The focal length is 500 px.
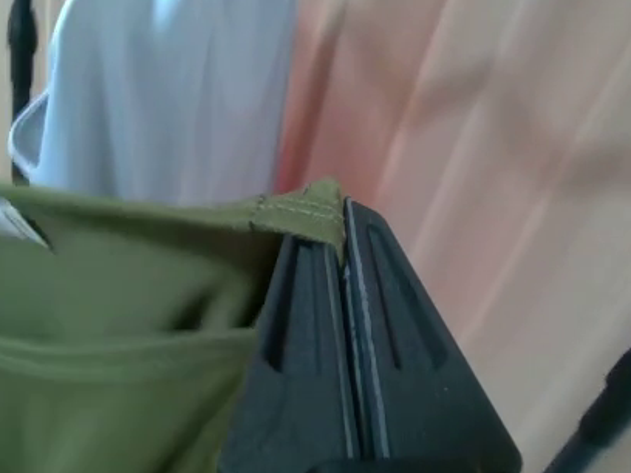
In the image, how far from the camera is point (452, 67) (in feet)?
1.590

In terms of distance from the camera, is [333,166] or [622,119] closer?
[622,119]

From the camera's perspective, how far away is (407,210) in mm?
561

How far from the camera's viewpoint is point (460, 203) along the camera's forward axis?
0.530 m

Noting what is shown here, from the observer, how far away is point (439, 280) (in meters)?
0.573

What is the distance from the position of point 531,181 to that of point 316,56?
0.255m

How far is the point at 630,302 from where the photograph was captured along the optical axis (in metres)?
0.492

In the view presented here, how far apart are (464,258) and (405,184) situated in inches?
4.04

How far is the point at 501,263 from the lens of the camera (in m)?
0.533

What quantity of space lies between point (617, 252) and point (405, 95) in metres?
0.253

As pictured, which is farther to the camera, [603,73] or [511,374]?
[511,374]

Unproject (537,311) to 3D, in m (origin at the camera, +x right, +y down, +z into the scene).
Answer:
(0.235, 0.079, 0.536)

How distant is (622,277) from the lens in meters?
0.486

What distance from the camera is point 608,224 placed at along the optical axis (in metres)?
0.475

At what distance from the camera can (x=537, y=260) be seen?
51.6 centimetres

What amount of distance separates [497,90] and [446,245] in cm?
16.9

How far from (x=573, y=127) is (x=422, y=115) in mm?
138

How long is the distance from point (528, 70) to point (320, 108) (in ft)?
0.701

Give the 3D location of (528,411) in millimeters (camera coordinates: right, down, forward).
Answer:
(246, 204, 586)

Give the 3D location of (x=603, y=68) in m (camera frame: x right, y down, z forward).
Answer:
(0.245, -0.143, 0.431)
